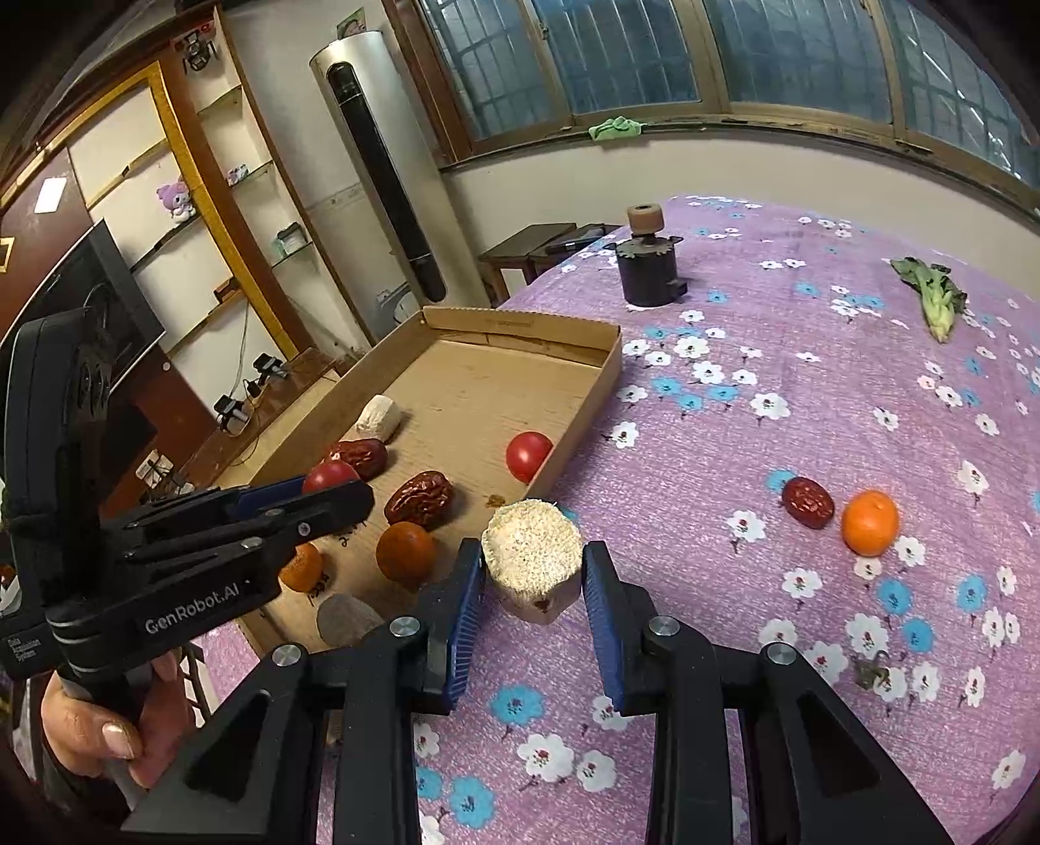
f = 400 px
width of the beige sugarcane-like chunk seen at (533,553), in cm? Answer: 2.8 centimeters
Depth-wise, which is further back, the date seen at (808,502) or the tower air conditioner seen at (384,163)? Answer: The tower air conditioner.
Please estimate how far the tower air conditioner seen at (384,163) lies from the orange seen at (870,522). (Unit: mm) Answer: That's roughly 1898 millimeters.
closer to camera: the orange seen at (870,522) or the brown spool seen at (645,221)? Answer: The orange is in front.
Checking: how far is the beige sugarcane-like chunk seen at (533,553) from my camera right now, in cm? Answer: The beige sugarcane-like chunk seen at (533,553) sits about 11.2 centimeters away.
